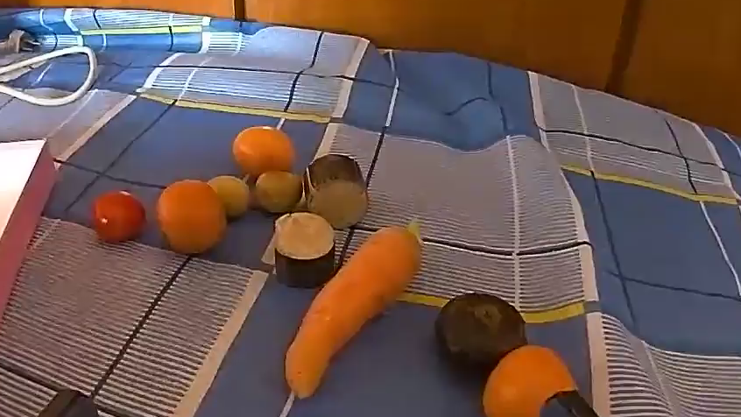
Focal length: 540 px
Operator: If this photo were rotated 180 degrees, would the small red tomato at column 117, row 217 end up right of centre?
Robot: yes
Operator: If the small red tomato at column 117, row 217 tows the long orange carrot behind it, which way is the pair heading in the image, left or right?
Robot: left
